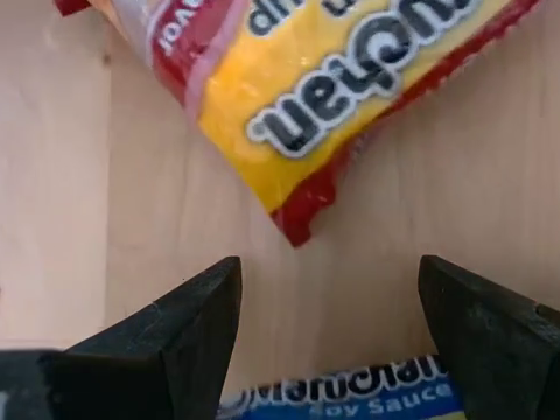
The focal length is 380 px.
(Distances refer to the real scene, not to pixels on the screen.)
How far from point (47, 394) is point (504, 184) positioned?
0.117 meters

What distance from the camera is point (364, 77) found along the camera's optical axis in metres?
0.083

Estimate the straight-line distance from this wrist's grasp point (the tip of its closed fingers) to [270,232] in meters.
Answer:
0.024

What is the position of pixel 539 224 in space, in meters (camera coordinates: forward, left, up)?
(0.106, -0.076, -0.004)

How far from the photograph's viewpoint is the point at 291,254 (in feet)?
0.371

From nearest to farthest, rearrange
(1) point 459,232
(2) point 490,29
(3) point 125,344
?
(3) point 125,344, (2) point 490,29, (1) point 459,232

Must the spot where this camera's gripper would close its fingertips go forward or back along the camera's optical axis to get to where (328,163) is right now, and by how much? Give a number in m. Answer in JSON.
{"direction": "back", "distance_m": 0.018}

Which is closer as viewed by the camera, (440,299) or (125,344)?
(125,344)

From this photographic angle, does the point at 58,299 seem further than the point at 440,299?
Yes

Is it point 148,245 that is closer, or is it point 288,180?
point 288,180

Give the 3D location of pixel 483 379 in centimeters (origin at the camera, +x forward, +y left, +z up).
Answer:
(7.6, -4.3, -3.6)

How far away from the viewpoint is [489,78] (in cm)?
11.2

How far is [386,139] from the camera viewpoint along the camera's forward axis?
4.48 inches

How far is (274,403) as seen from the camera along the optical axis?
0.348 ft

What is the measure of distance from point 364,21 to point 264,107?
0.029 metres

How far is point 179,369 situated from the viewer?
0.214 feet

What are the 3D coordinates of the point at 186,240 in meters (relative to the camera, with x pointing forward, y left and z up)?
(0.117, 0.029, -0.009)

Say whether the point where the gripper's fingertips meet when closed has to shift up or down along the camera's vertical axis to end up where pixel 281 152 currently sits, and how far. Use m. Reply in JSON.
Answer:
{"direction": "up", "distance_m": 0.034}

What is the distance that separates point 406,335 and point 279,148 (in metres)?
0.065

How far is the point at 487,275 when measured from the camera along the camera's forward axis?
0.106 metres

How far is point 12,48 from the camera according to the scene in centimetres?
13.3

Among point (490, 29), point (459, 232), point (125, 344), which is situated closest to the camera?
point (125, 344)

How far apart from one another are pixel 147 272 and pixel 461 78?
0.372 ft

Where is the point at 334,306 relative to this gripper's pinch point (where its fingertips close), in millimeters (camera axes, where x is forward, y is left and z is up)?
(1, 0, -8)

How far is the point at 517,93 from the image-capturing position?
111 mm

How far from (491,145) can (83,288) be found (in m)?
0.132

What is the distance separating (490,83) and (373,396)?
9.8 centimetres
